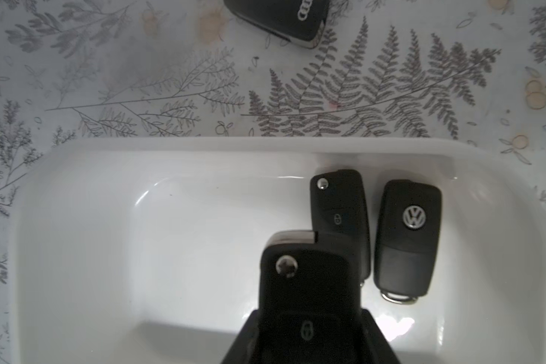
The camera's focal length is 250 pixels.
Out of the button fob near column 339, row 212 and the black car key, the one further from the camera is the button fob.
Measured along its longest side, the badge fob near column 408, row 236 is about 62mm.
The span of the badge fob near column 408, row 236 from edge to edge is 34mm.
From where the picture was taken, the badge fob near column 408, row 236 is about 144mm away.
